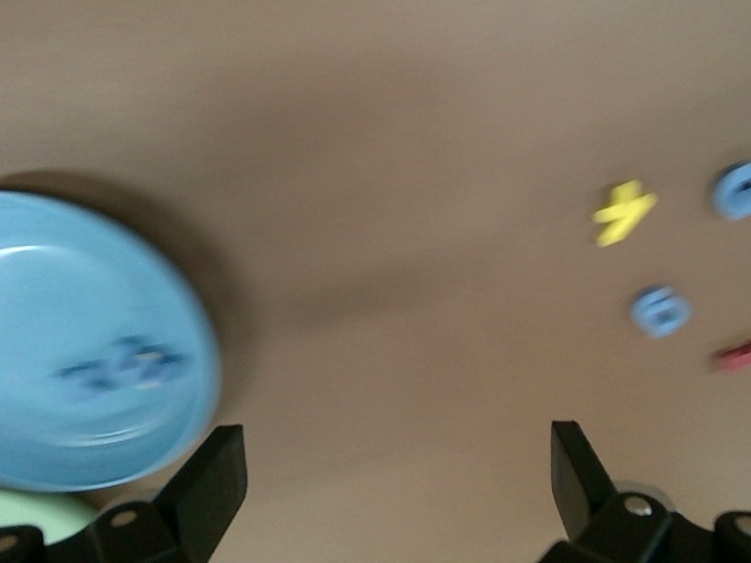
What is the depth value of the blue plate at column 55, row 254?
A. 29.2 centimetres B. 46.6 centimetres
A.
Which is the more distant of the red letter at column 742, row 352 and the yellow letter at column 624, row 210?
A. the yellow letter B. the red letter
B.
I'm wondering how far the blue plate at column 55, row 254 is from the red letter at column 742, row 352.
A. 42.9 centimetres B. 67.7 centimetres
A.
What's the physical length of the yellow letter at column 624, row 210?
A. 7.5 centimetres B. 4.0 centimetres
B.
